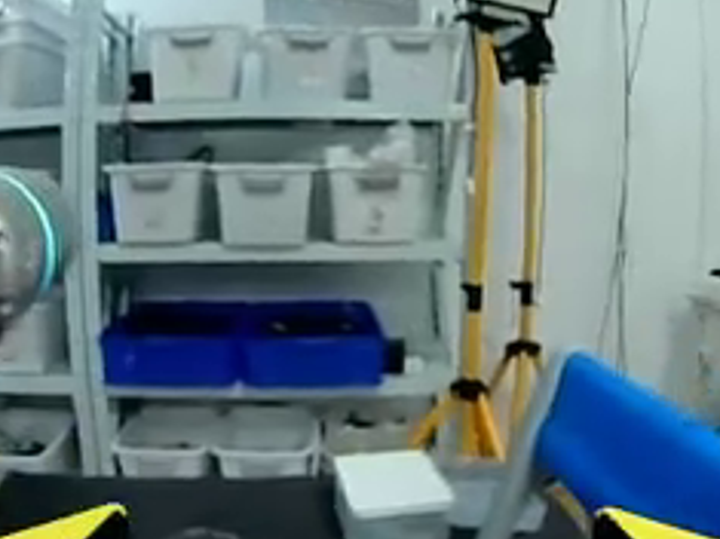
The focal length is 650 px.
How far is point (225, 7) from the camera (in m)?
2.242
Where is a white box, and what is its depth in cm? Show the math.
Position in the image: (261, 200)
Edges: (219, 205), (310, 205)
Apparent size = 310 − 219 = 91 px
Physical size ≈ 25.6 cm
Depth = focal length × physical size ÷ apparent size = 650 × 25.6 ÷ 91 = 182.9 cm
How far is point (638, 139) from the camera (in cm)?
253.3
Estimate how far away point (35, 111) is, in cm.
170.5
